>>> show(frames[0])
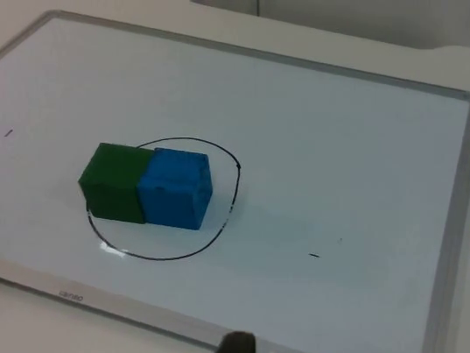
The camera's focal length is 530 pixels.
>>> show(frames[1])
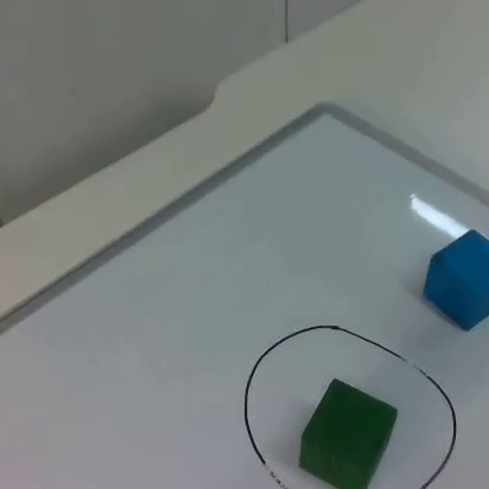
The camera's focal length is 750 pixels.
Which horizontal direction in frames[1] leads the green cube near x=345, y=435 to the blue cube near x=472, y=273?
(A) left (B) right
B
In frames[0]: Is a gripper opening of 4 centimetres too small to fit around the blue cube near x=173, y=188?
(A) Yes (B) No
A
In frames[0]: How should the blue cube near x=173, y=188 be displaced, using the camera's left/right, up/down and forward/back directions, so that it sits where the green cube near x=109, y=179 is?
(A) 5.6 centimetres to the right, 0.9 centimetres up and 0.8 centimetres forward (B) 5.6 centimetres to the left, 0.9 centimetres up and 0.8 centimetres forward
B
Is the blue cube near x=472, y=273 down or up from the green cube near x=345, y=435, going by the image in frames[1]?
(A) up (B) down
A
